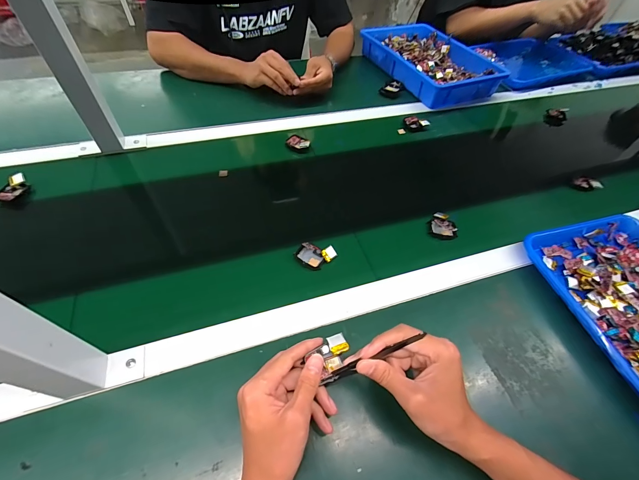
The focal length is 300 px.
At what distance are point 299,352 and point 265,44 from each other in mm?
863

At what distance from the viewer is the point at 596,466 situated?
33.1cm

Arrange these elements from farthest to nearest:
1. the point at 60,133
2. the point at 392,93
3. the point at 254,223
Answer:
the point at 254,223 > the point at 392,93 > the point at 60,133

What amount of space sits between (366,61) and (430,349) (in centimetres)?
88.7

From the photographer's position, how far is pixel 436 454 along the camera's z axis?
0.32 metres

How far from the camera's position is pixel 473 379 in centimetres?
37.2

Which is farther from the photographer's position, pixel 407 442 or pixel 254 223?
pixel 254 223

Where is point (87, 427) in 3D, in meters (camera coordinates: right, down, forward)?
(-0.245, 0.198, 0.316)

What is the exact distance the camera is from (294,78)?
66.0cm

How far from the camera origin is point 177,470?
0.30 meters

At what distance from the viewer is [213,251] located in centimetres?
89.2

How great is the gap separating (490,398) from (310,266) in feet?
0.93

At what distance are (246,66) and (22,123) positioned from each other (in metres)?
0.47

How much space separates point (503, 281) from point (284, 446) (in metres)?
0.38

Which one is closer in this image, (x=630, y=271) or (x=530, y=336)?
(x=530, y=336)

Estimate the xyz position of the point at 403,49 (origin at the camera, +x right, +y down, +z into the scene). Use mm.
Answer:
(240, -544, 853)

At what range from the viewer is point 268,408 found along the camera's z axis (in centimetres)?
27.5

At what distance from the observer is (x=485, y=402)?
0.36 m

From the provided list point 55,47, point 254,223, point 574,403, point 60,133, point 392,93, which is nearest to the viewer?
point 574,403

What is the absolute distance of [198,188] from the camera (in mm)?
811

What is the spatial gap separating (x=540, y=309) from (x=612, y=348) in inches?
3.34

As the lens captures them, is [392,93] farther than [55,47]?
Yes

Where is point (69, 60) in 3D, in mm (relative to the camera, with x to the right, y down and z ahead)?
(-374, -268, 446)
